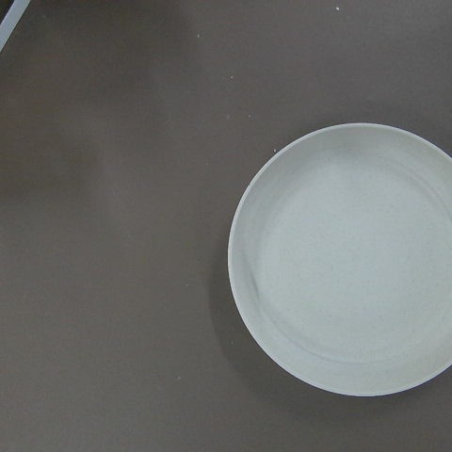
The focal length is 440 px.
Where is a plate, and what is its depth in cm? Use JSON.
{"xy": [363, 251], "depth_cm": 34.8}
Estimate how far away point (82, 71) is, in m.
0.368
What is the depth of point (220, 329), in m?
0.343
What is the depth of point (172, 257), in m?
0.351
